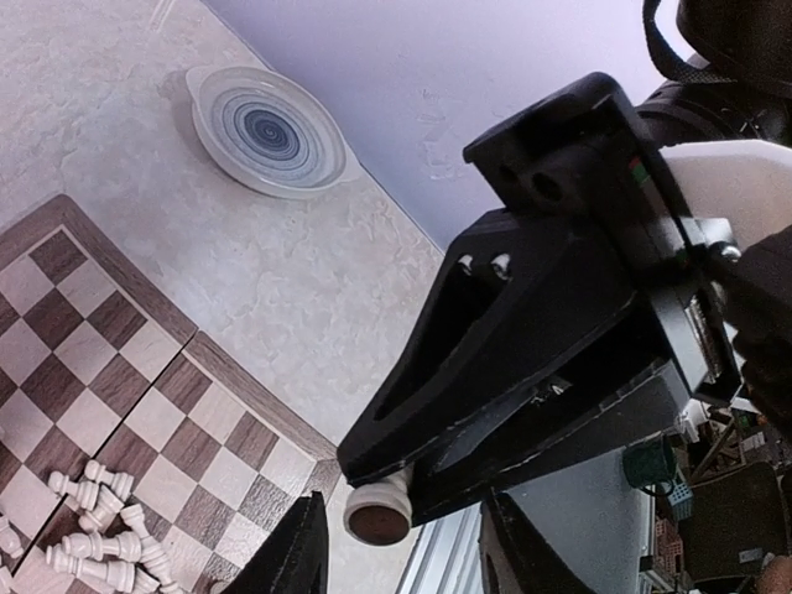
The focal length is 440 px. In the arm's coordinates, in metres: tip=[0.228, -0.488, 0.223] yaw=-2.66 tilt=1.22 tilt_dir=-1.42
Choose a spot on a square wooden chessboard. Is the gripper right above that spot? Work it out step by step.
Square wooden chessboard: pixel (114, 380)
Spot straight below the gripper: (402, 514)
Offset right in the image ≈ -0.063 m
Offset up in the image ≈ 0.079 m
Image right, in the arm's axes = (cos(yaw), sin(yaw)) = (cos(-2.66), sin(-2.66)) = (-0.886, -0.463)
Image up, in the arm's axes = (-sin(yaw), cos(yaw)) = (0.463, -0.886)
Move = offset right × image right + offset up × image up = -0.063 × (-0.886, -0.463) + 0.079 × (0.463, -0.886) = (0.092, -0.041) m
New position = tip + move = (0.228, -0.488) + (0.092, -0.041) = (0.320, -0.529) m
Length of the move = √(0.092² + (-0.041)²) = 0.101 m
Lined up (within 0.02 m)? 0.101 ≥ 0.02, so no
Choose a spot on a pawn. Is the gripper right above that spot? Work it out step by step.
Pawn: pixel (119, 482)
Spot straight below the gripper: (402, 514)
Offset right in the image ≈ -0.048 m
Offset up in the image ≈ 0.019 m
Image right, in the arm's axes = (cos(yaw), sin(yaw)) = (cos(-2.66), sin(-2.66)) = (-0.886, -0.463)
Image up, in the arm's axes = (-sin(yaw), cos(yaw)) = (0.463, -0.886)
Move = offset right × image right + offset up × image up = -0.048 × (-0.886, -0.463) + 0.019 × (0.463, -0.886) = (0.051, 0.005) m
New position = tip + move = (0.228, -0.488) + (0.051, 0.005) = (0.279, -0.483) m
Length of the move = √(0.051² + 0.005²) = 0.051 m
Lined up (within 0.02 m)? 0.051 ≥ 0.02, so no
